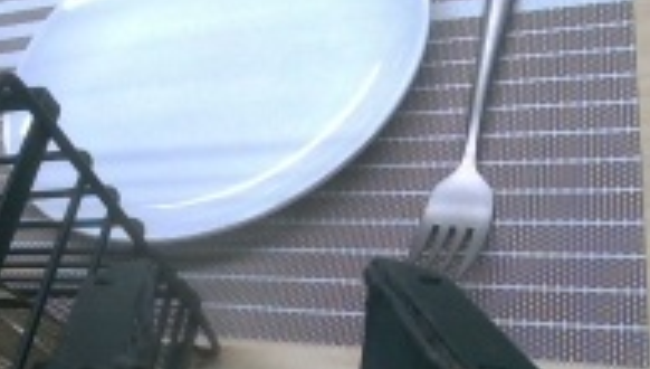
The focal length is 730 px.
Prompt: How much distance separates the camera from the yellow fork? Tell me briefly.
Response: The camera can't see the yellow fork from here.

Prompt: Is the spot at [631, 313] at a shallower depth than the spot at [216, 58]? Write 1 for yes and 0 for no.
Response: 1

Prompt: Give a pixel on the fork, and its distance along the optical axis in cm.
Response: [494, 21], 31.7 centimeters

